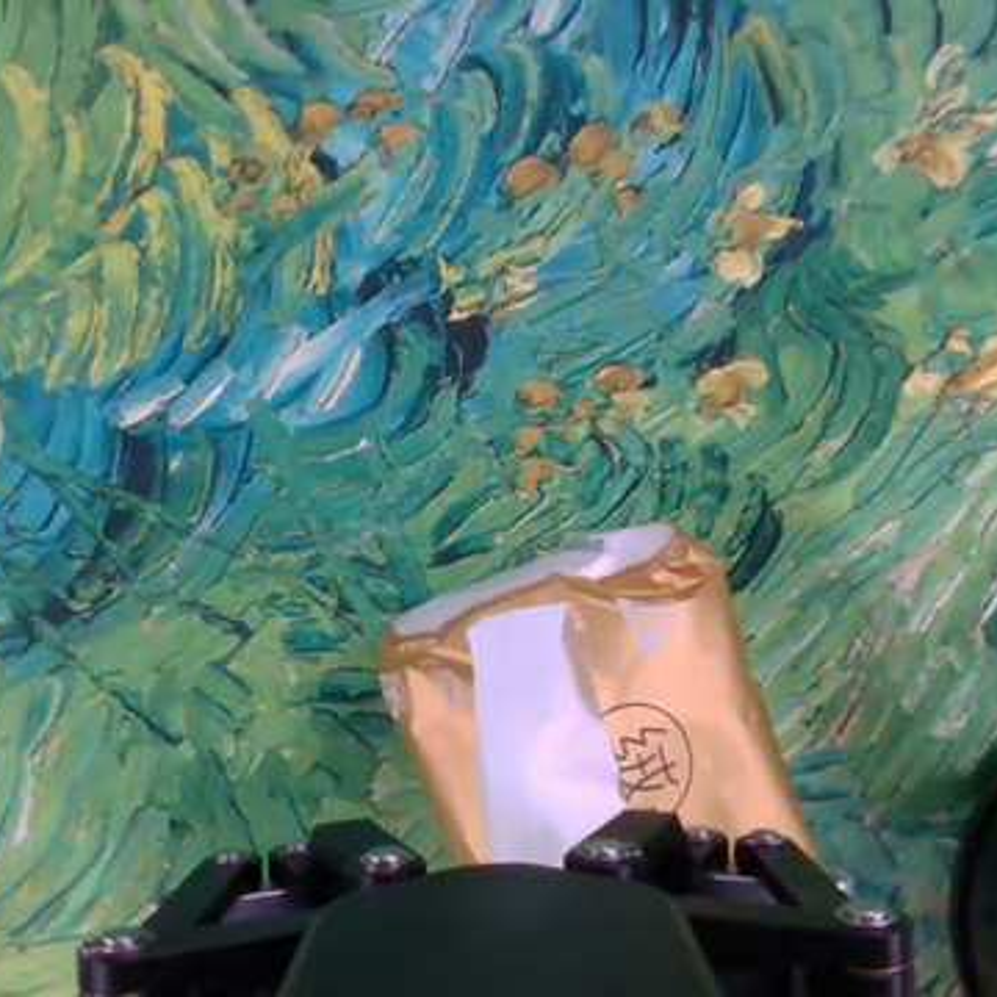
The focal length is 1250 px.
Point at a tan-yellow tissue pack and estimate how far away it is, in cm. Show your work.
Position in the image: (569, 690)
Opposite edges: (426, 786), (753, 680)
Size in the image = sqrt((753 - 426)^2 + (786 - 680)^2) = 344 px
True size ≈ 9.2 cm
Distance = focal length * true size / size in the image = 1250 * 9.2 / 344 = 33.4 cm
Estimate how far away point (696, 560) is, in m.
0.333
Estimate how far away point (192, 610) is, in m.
0.375
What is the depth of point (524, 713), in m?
0.300
